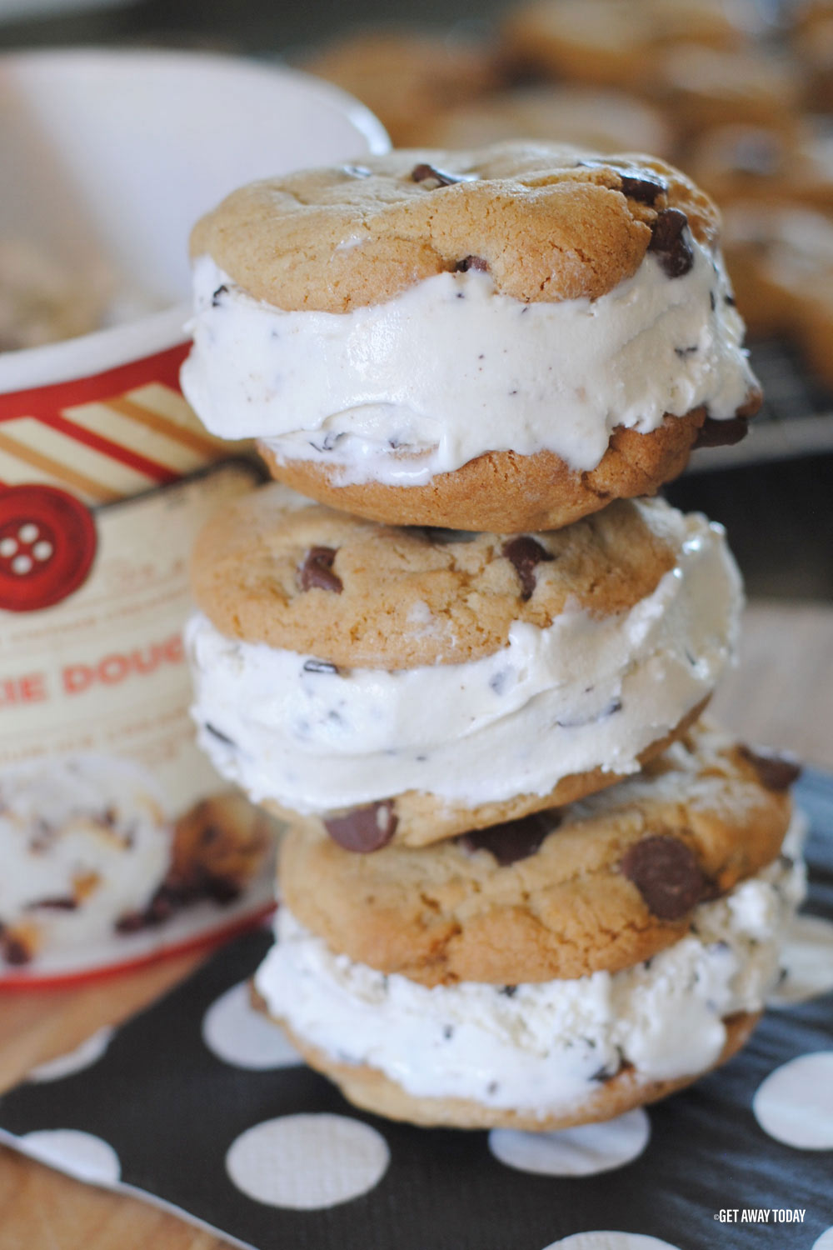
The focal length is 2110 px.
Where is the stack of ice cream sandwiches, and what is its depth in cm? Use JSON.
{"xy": [490, 632], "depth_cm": 28.0}
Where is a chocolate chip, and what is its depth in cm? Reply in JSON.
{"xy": [512, 837], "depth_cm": 30.0}
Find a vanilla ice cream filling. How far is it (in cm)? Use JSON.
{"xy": [462, 372], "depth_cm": 26.4}
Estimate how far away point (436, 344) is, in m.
0.264
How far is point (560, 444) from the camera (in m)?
0.267
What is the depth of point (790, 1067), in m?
0.315
